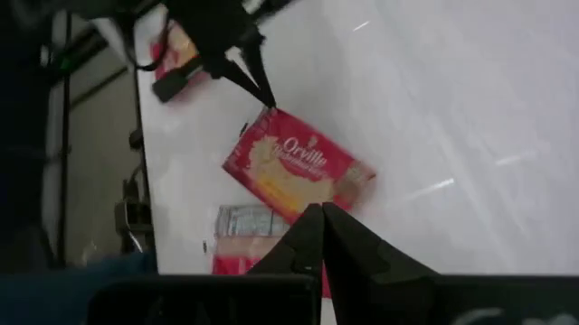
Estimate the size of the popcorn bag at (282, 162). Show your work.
Actual size ≈ 15.0 cm
Endpoints: (243, 134), (348, 209)
Size in the image = √((348 − 243)² + (209 − 134)²) = 129 px
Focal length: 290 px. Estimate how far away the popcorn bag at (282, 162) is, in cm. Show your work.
Distance = focal length × actual size ÷ size in the image = 290 × 15.0 ÷ 129 = 33.7 cm
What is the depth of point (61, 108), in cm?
217.9
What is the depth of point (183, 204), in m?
0.429
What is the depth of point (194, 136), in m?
0.455
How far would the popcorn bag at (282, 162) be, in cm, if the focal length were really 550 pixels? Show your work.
Distance = focal length × actual size ÷ size in the image = 550 × 15.0 ÷ 129 = 64.0 cm
